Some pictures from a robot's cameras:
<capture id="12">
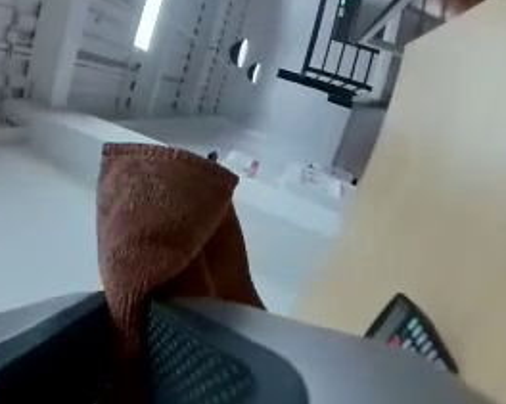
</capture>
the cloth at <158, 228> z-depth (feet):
0.3
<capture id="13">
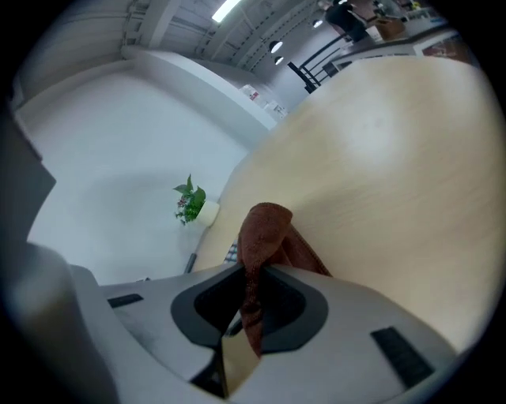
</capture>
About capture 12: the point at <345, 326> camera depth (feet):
2.1
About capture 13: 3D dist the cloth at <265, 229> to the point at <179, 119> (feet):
3.7
